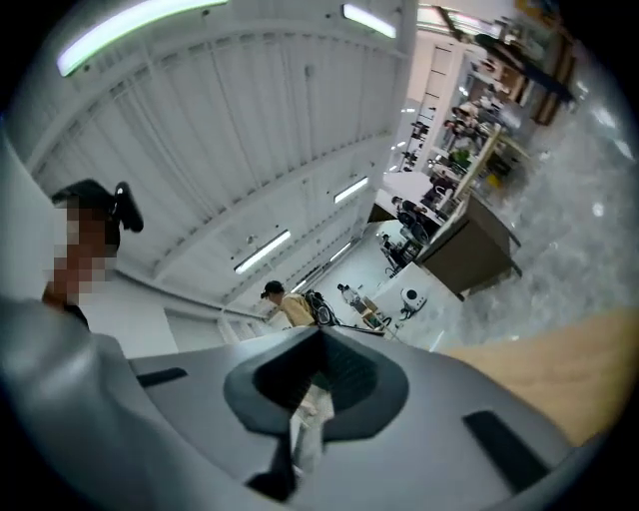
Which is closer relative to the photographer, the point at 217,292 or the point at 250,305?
the point at 217,292

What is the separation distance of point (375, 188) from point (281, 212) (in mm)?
2678

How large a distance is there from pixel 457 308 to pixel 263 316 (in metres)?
4.253

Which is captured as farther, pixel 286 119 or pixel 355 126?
pixel 355 126

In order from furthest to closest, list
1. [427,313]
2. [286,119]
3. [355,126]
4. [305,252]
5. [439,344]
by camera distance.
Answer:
[305,252], [355,126], [427,313], [286,119], [439,344]

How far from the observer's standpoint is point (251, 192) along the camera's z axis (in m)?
1.663

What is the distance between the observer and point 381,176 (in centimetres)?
333.5

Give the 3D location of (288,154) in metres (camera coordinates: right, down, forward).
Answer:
(-0.426, -1.157, 1.642)

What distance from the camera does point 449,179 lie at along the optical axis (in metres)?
2.520

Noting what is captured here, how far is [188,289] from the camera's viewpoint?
5.550 ft

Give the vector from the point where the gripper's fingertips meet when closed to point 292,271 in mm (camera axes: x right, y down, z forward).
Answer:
(-753, 530, 3538)

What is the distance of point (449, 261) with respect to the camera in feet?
3.440

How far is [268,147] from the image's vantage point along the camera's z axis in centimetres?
140.6

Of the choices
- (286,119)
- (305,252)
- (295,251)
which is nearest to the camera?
(286,119)

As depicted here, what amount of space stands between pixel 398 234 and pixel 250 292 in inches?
187.20

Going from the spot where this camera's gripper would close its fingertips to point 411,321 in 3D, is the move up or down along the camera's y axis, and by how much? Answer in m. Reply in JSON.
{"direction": "down", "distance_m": 0.954}

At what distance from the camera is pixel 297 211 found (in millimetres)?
2459

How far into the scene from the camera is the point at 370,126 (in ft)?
7.055

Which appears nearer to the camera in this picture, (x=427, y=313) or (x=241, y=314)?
(x=427, y=313)

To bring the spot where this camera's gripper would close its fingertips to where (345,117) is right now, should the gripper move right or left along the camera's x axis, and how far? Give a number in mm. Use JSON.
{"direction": "right", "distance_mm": 337}

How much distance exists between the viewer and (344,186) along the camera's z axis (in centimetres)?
295.2

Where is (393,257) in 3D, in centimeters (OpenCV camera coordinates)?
(196.8, 26.5, 392.4)

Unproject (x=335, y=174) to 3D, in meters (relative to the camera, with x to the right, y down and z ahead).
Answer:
(0.232, -1.309, 2.480)

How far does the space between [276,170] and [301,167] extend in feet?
1.271

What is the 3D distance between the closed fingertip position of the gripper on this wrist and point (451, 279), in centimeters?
157.1

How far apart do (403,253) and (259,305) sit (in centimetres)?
411.6

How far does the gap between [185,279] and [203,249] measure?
58.4cm
